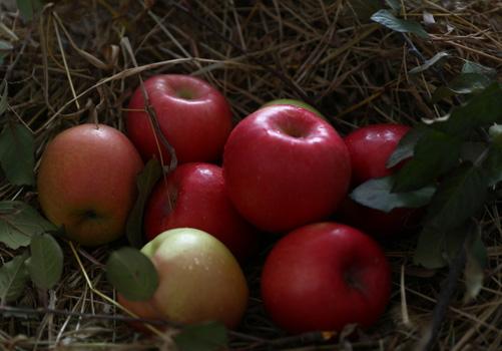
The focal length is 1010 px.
Operator: Please report the distance between the lens and the dark red apple at (325,279). Roughly is fine.
Robot: 56cm
Operator: So how far away from us is the surface at (280,290) in this picture? Roughly is fine.
Robot: 57cm
Operator: Please give distance of the yellow-green apple at (192,280) from the green leaf at (141,200). Roughly is fine.
Robot: 10cm
Operator: What distance is the yellow-green apple at (192,280) from the camera at? Roughly is fine.
Robot: 57cm
Operator: Between the surface at (88,14) and the surface at (494,301), which is nearer the lens?
Robot: The surface at (494,301)
Operator: Estimate how far from the lens the green leaf at (141,200) is. Roughly is fine.
Robot: 65cm
Operator: What distance is the surface at (254,87) from the camera at? Roughly is fine.
Robot: 75cm
